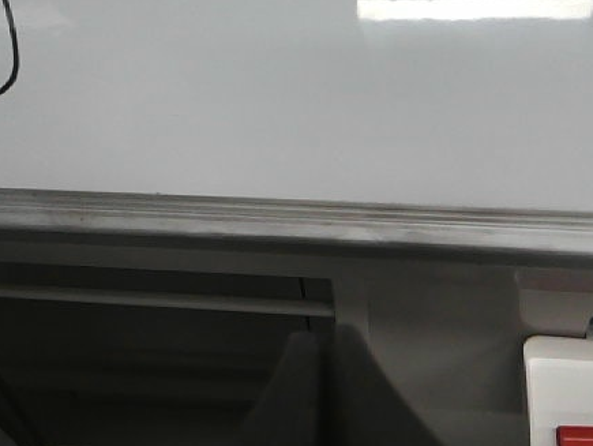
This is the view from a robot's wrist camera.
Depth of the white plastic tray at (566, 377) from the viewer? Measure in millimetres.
382 millimeters from the camera.
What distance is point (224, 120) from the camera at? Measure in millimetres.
293 millimeters, roughly.
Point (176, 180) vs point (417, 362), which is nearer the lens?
Point (176, 180), it seems.
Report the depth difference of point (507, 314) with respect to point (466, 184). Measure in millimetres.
Roughly 101 millimeters farther from the camera.
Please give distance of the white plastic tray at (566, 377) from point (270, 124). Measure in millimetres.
Around 231 millimeters.
